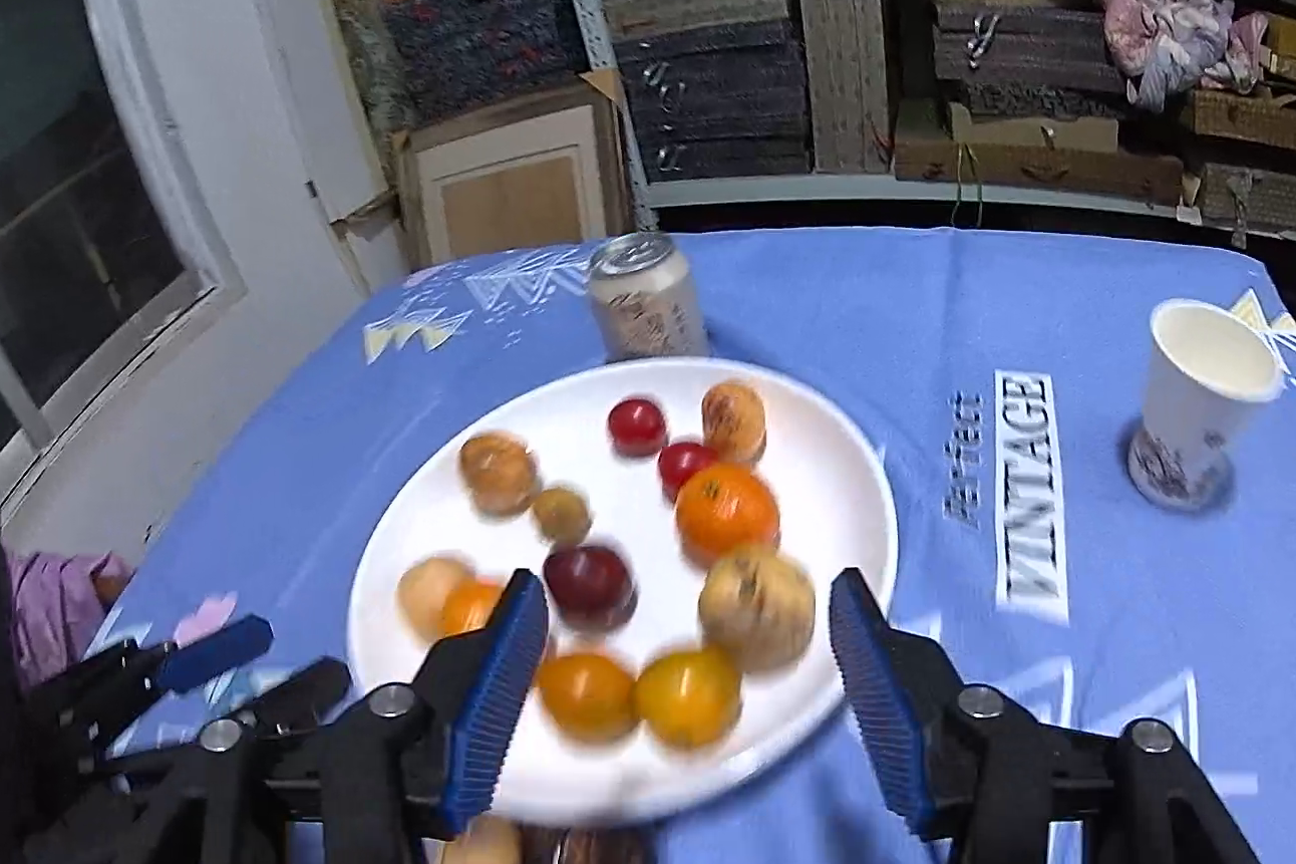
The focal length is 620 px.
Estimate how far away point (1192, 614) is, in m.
0.19
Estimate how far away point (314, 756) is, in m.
0.06
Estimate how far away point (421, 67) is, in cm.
132.7
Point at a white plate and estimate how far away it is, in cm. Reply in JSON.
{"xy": [823, 471], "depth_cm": 28.8}
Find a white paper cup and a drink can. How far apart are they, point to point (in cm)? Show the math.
White paper cup: pixel (1213, 371), depth ~ 20.7 cm
Drink can: pixel (638, 281), depth ~ 34.5 cm
Offset across the image ~ 27.5 cm
Depth offset = 34.5 - 20.7 = 13.8 cm
Straight-line distance = sqrt(offset across the image**2 + depth offset**2) = sqrt(27.5**2 + 13.8**2) = 30.8 cm
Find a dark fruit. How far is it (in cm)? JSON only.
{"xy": [588, 580], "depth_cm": 24.2}
